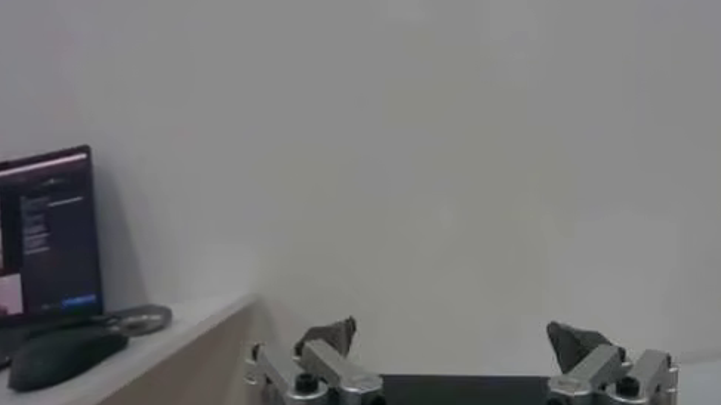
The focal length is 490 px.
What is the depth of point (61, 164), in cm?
72.8
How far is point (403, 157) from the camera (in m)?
0.69
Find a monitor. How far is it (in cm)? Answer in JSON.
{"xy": [28, 250], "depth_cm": 72.1}
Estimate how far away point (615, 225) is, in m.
0.66
